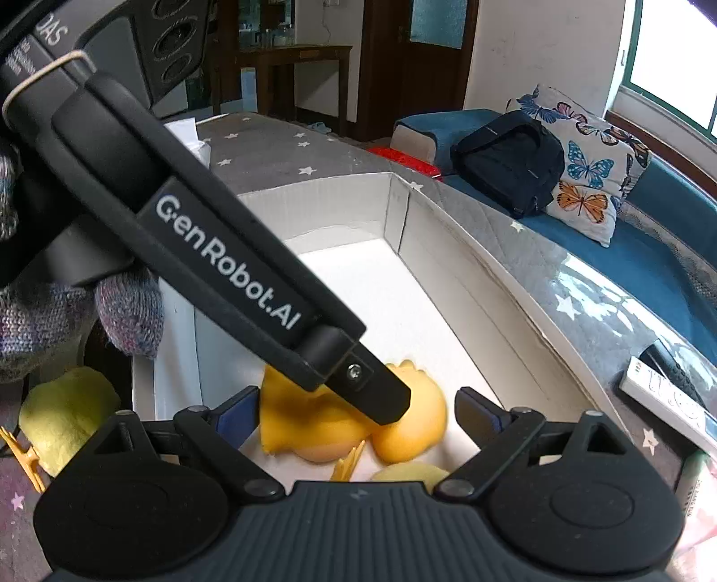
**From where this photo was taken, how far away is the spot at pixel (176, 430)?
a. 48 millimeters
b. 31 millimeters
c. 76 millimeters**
c. 76 millimeters

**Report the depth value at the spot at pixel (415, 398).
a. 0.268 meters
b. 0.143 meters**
b. 0.143 meters

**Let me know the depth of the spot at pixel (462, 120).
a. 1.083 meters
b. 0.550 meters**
a. 1.083 meters

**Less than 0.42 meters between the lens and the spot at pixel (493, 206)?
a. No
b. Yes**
a. No

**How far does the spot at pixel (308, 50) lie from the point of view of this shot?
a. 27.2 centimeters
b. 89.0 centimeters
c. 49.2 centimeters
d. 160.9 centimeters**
d. 160.9 centimeters

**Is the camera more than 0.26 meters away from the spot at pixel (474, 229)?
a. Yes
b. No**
a. Yes

